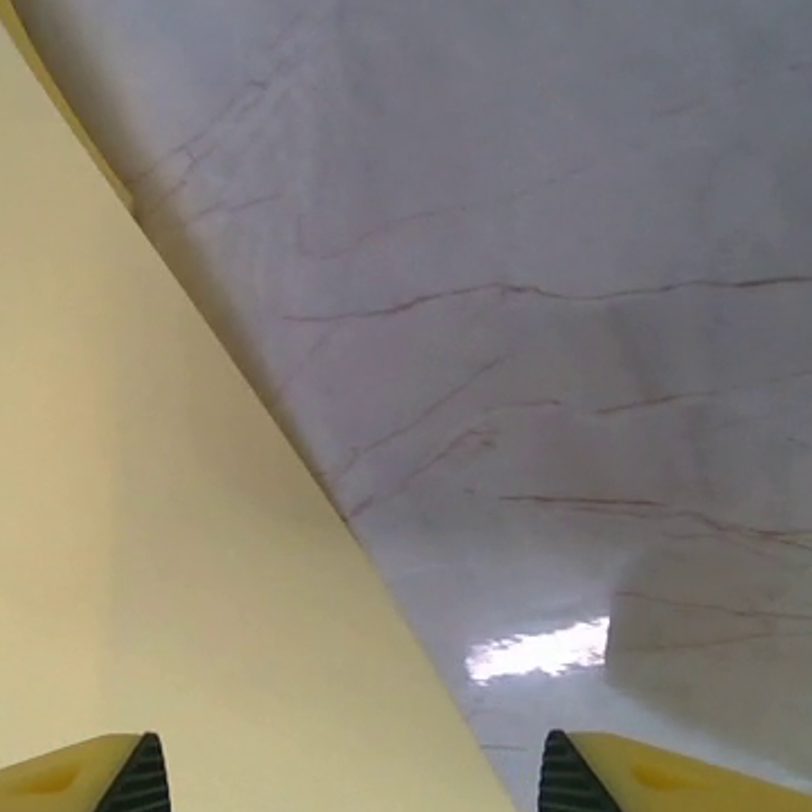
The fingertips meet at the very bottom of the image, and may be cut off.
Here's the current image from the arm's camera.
Question: Is the target, the paper @ (x=102, y=540), left or right of where the fingers are?
Answer: left

Question: How far is the paper @ (x=102, y=540) from me, looking through this camera in metres? Leave out the unit.
Answer: 0.137

